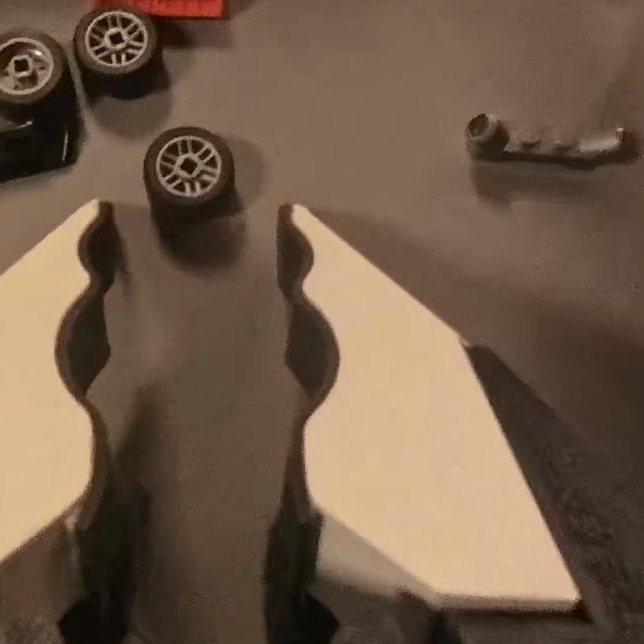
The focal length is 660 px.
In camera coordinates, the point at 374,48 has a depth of 6.6 in.
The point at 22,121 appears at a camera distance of 5.6 in.
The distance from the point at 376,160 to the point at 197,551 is 3.9 in.
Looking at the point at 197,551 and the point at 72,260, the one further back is the point at 197,551.
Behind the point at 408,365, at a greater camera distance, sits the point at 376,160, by 2.7 in.
